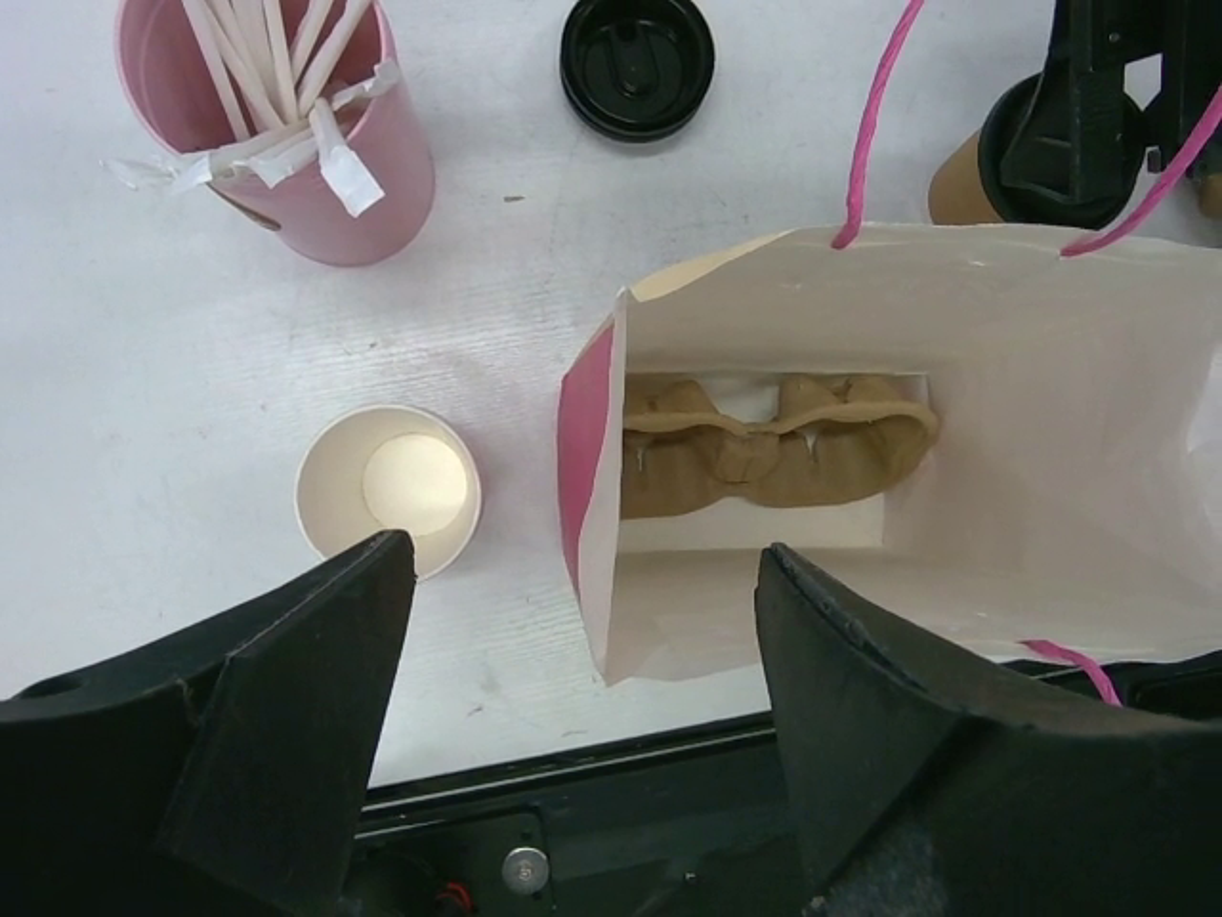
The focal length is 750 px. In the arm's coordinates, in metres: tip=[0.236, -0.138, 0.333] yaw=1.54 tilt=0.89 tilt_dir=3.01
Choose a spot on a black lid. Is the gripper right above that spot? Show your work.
Black lid: at (634, 56)
Going straight down, the gripper lands at: (541, 495)
Error right in the picture ≈ 0.051 m
Error up in the picture ≈ 0.263 m
Picture right, in the arm's axes = (cos(yaw), sin(yaw)) = (cos(1.54), sin(1.54)) = (0.031, 1.000)
Picture up, in the arm's axes = (-sin(yaw), cos(yaw)) = (-1.000, 0.031)
Move = error right * picture right + error up * picture up = 0.051 * (0.031, 1.000) + 0.263 * (-1.000, 0.031) = (-0.261, 0.059) m
Goal = tip + move = (0.236, -0.138) + (-0.261, 0.059) = (-0.025, -0.079) m
Length of the move = sqrt((-0.261)^2 + 0.059^2) = 0.268 m
Lined up (within 0.02 m)? 0.268 >= 0.02, so no
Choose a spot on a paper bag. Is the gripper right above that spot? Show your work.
Paper bag: at (1058, 516)
Going straight down, the gripper lands at: (541, 495)
Error right in the picture ≈ 0.216 m
Error up in the picture ≈ -0.002 m
Picture right, in the arm's axes = (cos(yaw), sin(yaw)) = (cos(1.54), sin(1.54)) = (0.031, 1.000)
Picture up, in the arm's axes = (-sin(yaw), cos(yaw)) = (-1.000, 0.031)
Move = error right * picture right + error up * picture up = 0.216 * (0.031, 1.000) + (-0.002) * (-1.000, 0.031) = (0.009, 0.216) m
Goal = tip + move = (0.236, -0.138) + (0.009, 0.216) = (0.245, 0.078) m
Length of the move = sqrt(0.009^2 + 0.216^2) = 0.216 m
Lined up (within 0.02 m)? 0.216 >= 0.02, so no
